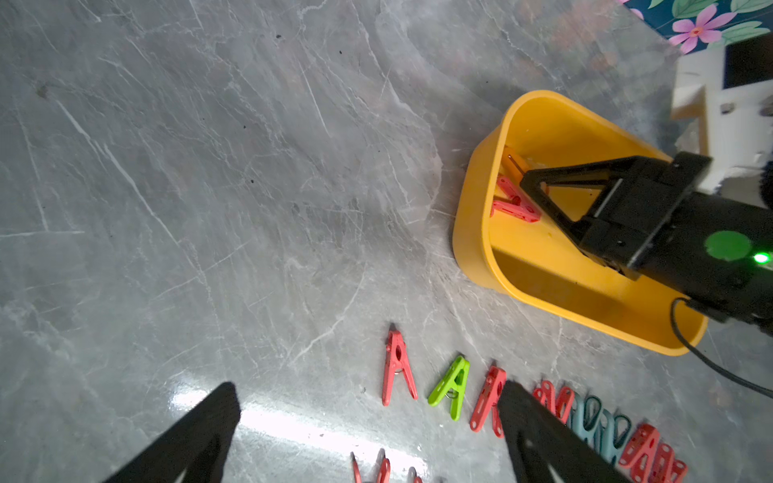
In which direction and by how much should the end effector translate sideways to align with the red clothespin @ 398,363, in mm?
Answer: Right by 20 mm.
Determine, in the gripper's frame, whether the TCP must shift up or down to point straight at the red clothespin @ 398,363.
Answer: Down.
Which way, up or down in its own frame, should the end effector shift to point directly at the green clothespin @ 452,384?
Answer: Down.
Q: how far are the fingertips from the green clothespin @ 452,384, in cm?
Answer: 17.1 cm.
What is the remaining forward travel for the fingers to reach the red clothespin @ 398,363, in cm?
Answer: 9.7 cm.
